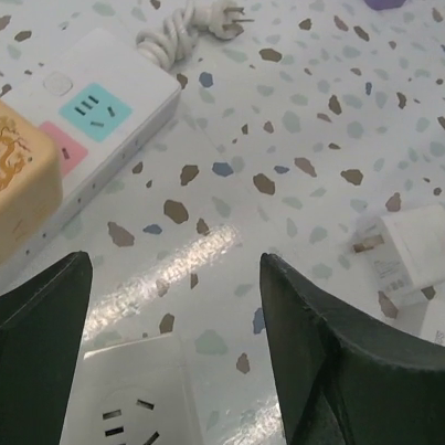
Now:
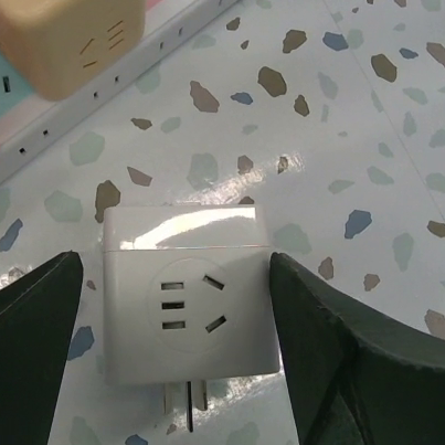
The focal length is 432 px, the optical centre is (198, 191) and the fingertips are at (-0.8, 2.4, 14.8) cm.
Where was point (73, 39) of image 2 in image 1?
[6, 226]
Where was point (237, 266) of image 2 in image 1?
[163, 386]
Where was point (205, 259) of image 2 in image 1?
[136, 386]
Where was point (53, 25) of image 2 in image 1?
out of view
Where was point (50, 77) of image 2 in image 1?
out of view
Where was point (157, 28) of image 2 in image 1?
[73, 190]
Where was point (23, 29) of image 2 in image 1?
out of view
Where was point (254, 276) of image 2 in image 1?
[177, 392]
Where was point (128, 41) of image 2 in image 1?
[51, 208]
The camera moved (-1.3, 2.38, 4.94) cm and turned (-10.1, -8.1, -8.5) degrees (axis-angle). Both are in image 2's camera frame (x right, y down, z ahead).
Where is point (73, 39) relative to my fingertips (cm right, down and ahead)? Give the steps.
Match in image 1: (6, 226)
Lens distortion: small
With the camera's turn undone = (6, 226) rotated by (10.1, 8.1, 8.5) degrees = (77, 127)
Shift in y = 127 - 39 = 88 px
Pixels from centre = 127 - 191 = -64 px
Depth = (focal length * move down - pixels from centre * move ahead) / shift = (432 * 2.38 - (-64) * 4.94) / 88 = (1028.16 - (-316.16)) / 88 = 1344.32 / 88 = 15.3 cm
Right of the camera = (x - centre x) * depth / focal length = (73 - 198) * 15.3 / 432 = -4.4 cm
Down from the camera = (y - centre y) * depth / focal length = (39 - 191) * 15.3 / 432 = -5.4 cm
Offset = (right, down, depth) - fingertips = (-4.4, -5.4, 15.3) - (-0.8, 2.4, 14.8) = (-3.6, -7.8, 0.5) cm
If I closed now, would that point be between the fingertips? no
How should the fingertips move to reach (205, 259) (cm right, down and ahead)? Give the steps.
Match in image 1: (136, 386)
Lens distortion: small
With the camera's turn undone = (136, 386) rotated by (10.1, 8.1, 8.5) degrees = (179, 293)
Shift in y = 293 - 259 = 34 px
Pixels from centre = 293 - 191 = 102 px
Depth = (focal length * move down - pixels from centre * move ahead) / shift = (432 * 2.38 - 102 * 4.94) / 34 = (1028.16 - 503.88) / 34 = 524.28 / 34 = 15.4 cm
Right of the camera = (x - centre x) * depth / focal length = (205 - 198) * 15.4 / 432 = 0.2 cm
Down from the camera = (y - centre y) * depth / focal length = (259 - 191) * 15.4 / 432 = 2.4 cm
Offset = (right, down, depth) - fingertips = (0.2, 2.4, 15.4) - (-0.8, 2.4, 14.8) = (1.0, 0.0, 0.6) cm
If I closed now, would that point be between the fingertips? yes
